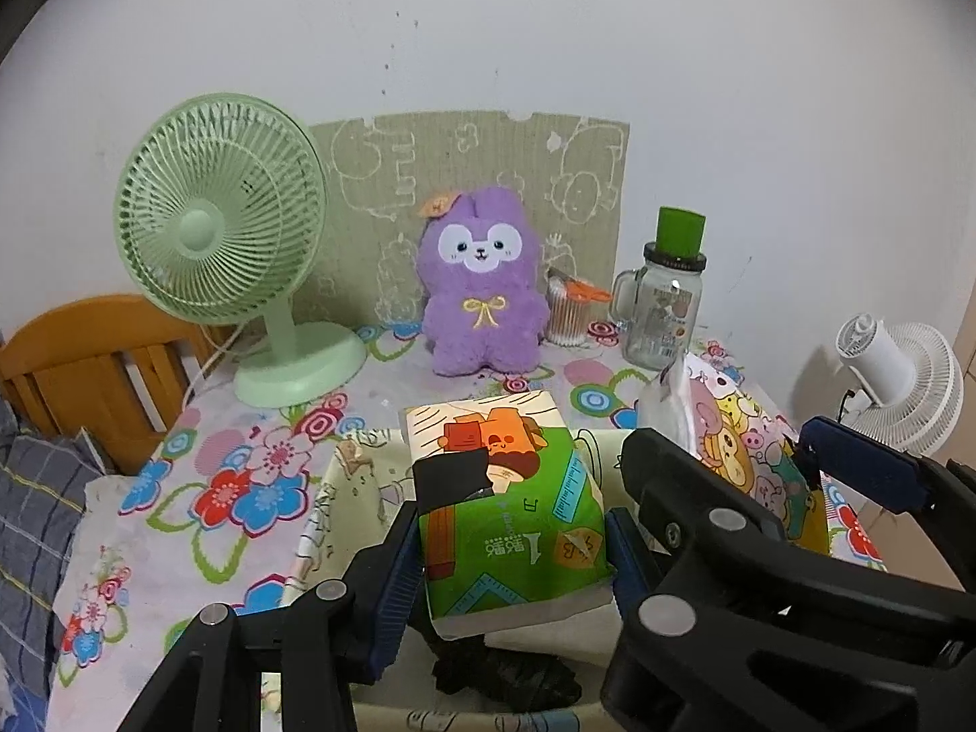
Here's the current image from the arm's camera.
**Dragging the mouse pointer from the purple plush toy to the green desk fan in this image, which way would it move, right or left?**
left

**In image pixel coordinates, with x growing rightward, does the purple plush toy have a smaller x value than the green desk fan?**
no

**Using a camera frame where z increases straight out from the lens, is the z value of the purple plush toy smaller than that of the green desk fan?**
no

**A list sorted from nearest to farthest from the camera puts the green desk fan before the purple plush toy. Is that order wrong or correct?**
correct

